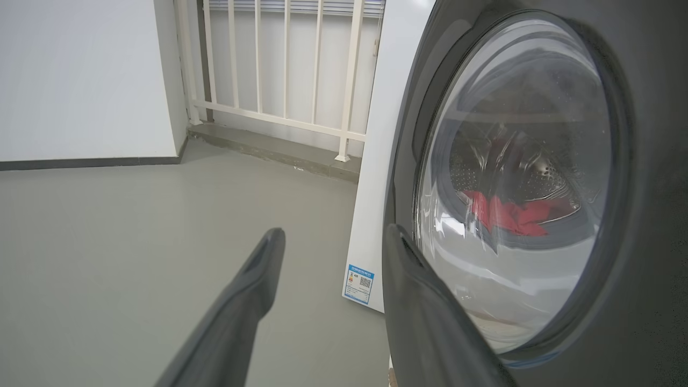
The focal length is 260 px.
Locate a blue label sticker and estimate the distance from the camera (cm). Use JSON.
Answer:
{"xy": [359, 282], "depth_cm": 60.7}

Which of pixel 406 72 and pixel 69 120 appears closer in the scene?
pixel 406 72

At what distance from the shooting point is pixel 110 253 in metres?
0.641

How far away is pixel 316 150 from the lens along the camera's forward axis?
1.296 metres

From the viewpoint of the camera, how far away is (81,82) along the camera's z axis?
0.937 metres

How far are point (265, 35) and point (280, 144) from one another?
48.5 cm

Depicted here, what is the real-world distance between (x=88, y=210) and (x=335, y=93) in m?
0.937

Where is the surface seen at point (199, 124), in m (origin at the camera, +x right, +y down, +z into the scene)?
(-0.770, -0.339, 1.417)

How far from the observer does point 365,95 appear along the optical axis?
1066 millimetres

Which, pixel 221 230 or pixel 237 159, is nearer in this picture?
pixel 221 230

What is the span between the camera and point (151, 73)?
39.54 inches

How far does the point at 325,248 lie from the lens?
78.6 centimetres

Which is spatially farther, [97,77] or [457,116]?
[97,77]

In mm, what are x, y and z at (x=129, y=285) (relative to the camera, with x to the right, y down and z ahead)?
(-475, 218, 576)

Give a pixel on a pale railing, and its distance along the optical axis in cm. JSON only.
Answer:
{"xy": [285, 70], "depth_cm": 115.5}

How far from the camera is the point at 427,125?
40.7 centimetres

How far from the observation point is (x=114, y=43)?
36.28 inches

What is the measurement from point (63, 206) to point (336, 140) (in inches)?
39.11

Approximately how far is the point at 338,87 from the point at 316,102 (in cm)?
12.4
